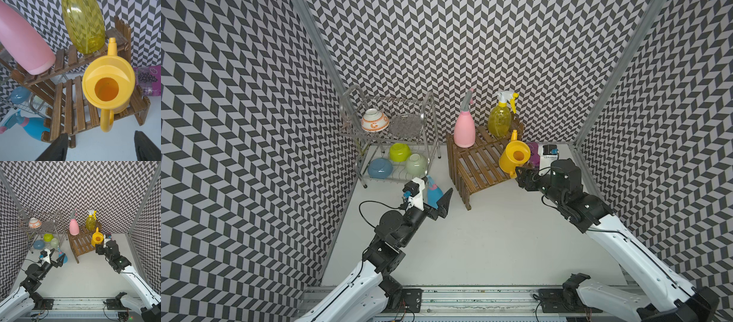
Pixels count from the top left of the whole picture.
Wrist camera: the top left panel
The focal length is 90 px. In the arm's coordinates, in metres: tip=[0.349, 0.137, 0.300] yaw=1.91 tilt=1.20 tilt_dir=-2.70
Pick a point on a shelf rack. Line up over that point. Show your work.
Shelf rack: pixel (67, 105)
Spot straight below the gripper: (117, 158)
Gap right in the picture ≈ -0.133 m
Gap up in the picture ≈ 0.122 m
Picture right, in the arm's axes = (cos(yaw), sin(yaw)) = (cos(1.91), sin(1.91)) = (-0.333, 0.943)
Picture up, in the arm's axes = (-sin(yaw), cos(yaw)) = (-0.943, -0.333)
Move = gap right * picture right + gap up * picture up = -0.133 * (-0.333, 0.943) + 0.122 * (-0.943, -0.333) = (-0.071, -0.166) m
Goal = tip + move = (0.349, 0.137) + (-0.071, -0.166) = (0.278, -0.029) m
Length of the move = sqrt((-0.071)^2 + (-0.166)^2) = 0.181 m
Lined up to begin with (within 0.02 m)? 0.181 >= 0.02, so no
